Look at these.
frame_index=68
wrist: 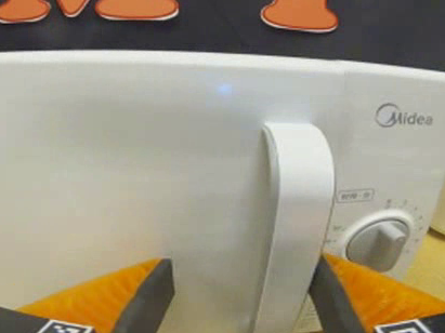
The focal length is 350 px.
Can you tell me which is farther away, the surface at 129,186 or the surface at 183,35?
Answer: surface at 183,35
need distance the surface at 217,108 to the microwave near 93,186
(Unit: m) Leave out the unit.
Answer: 0.06
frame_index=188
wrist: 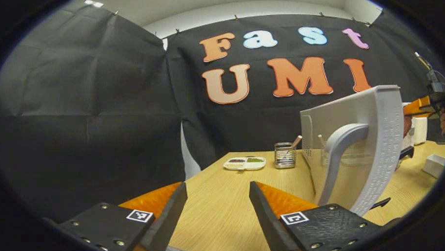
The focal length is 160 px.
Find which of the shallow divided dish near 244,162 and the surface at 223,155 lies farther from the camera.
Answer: surface at 223,155
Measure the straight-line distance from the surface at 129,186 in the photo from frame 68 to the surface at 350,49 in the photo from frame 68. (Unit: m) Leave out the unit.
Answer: 0.66
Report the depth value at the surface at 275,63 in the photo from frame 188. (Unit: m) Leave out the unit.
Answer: 0.90
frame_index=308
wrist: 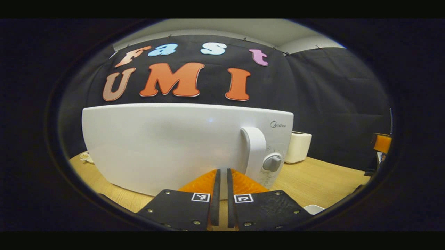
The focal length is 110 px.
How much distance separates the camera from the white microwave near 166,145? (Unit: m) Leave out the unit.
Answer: 0.13
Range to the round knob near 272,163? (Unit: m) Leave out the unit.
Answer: 0.16
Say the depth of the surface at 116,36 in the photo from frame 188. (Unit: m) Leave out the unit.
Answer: 0.75
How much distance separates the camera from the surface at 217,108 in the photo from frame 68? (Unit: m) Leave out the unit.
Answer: 0.13
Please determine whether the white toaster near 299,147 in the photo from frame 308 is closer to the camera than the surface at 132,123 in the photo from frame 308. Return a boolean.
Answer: False
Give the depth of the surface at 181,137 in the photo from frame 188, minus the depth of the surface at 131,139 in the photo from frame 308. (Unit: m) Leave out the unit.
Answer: 1.03
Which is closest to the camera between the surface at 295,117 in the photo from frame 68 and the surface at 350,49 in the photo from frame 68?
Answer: surface at 295,117 in the photo from frame 68
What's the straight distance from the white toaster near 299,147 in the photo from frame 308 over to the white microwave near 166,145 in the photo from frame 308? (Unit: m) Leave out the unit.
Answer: 0.45
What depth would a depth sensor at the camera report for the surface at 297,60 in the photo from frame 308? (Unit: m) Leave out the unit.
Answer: 0.76
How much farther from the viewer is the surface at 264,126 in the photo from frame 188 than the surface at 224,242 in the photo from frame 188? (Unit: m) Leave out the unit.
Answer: 0.77
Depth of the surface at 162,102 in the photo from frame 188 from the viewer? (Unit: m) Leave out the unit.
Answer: 1.03
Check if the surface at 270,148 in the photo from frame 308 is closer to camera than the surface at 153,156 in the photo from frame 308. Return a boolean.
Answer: False
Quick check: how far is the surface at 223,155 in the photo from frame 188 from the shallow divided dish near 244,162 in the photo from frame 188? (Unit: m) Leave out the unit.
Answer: 0.49
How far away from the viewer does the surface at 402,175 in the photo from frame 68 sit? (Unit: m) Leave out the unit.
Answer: 0.15
